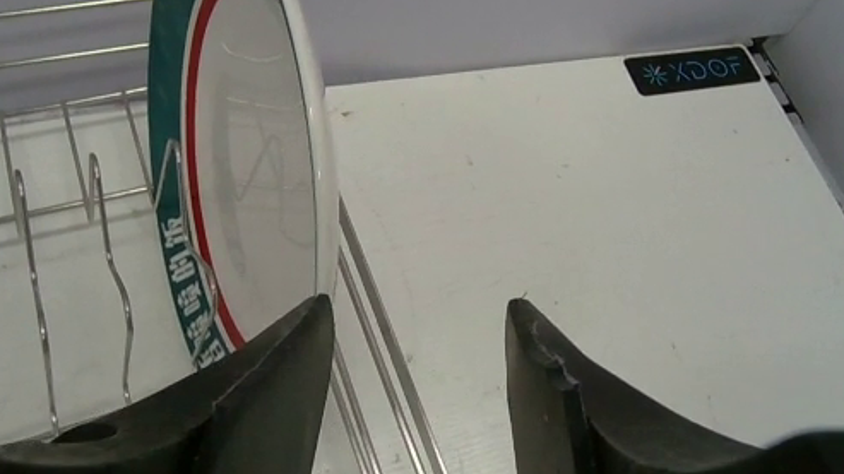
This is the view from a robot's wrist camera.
For someone behind the camera facing the same way, is the dish rack located at <36, 298> on their left-hand side?
[a] yes
[b] no
Answer: a
If the robot was trying to centre the dish rack located at <36, 298>, did its aim overshoot to the left?
[a] no
[b] yes
Answer: a
